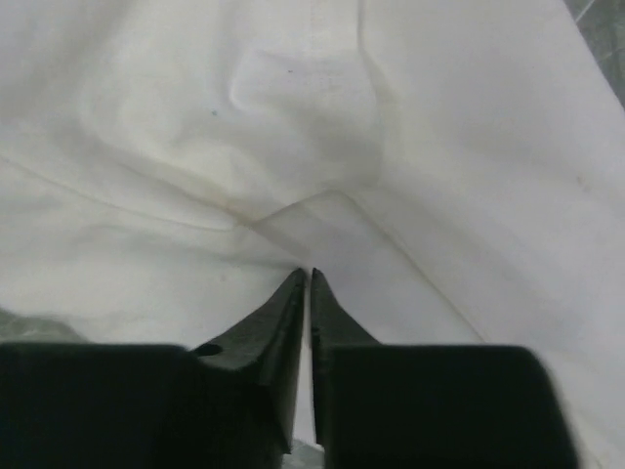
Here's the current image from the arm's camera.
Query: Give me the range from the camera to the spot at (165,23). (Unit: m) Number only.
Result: 0.13
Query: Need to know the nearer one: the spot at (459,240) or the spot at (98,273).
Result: spot at (98,273)
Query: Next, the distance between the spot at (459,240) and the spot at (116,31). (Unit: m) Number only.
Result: 0.17
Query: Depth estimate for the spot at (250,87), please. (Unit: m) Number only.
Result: 0.14
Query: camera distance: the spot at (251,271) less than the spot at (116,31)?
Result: no
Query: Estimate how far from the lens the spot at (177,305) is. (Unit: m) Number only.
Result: 0.17
